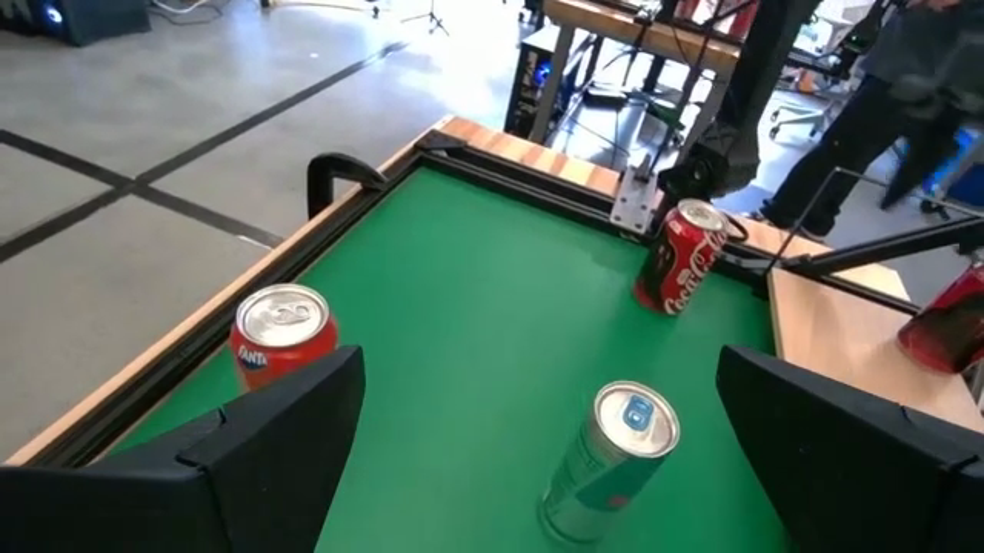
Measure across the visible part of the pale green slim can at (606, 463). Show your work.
Physical size ≈ 4.8 cm
Opposite edges: (571, 445), (644, 484)
Size in pixels = √((644 - 571)² + (484 - 445)²) = 83 px
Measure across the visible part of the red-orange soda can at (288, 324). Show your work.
Physical size ≈ 6.1 cm
Opposite edges: (233, 352), (327, 305)
Size in pixels = √((327 - 233)² + (352 - 305)²) = 105 px
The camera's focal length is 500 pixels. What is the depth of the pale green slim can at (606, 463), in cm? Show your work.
Distance = focal length · physical size / size in pixels = 500 · 4.8 / 83 = 28.9 cm
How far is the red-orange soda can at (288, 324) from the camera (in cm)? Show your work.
Distance = focal length · physical size / size in pixels = 500 · 6.1 / 105 = 29.0 cm
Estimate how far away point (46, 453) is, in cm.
31.3
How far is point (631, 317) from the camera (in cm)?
57.4
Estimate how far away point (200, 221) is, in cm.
159.5
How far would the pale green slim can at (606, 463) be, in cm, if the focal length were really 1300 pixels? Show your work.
Distance = focal length · physical size / size in pixels = 1300 · 4.8 / 83 = 75.2 cm
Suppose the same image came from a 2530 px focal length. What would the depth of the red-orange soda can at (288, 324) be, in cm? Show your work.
Distance = focal length · physical size / size in pixels = 2530 · 6.1 / 105 = 147.0 cm
